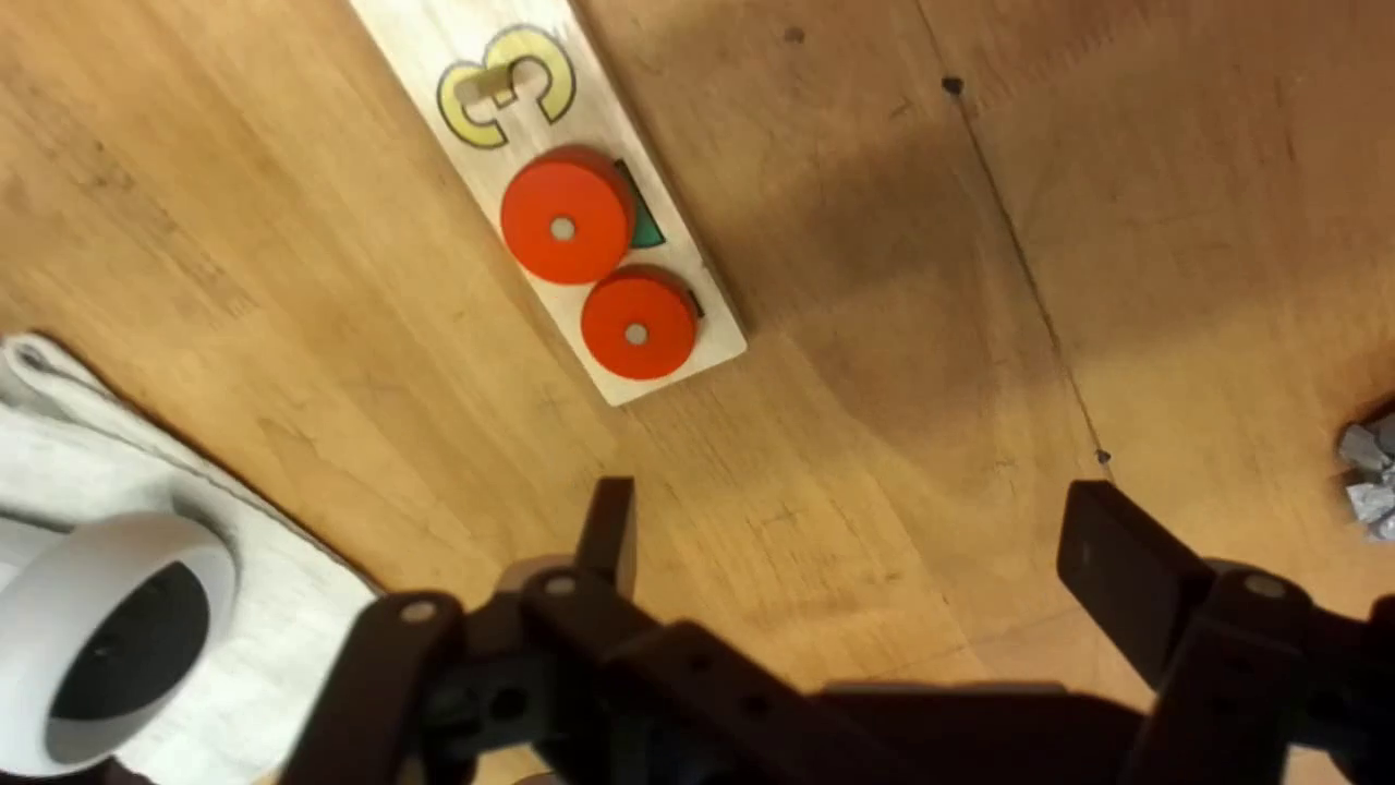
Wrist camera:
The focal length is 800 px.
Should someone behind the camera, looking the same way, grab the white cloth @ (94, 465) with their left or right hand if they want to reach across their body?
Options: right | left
right
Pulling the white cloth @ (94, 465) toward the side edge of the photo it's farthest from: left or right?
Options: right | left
right
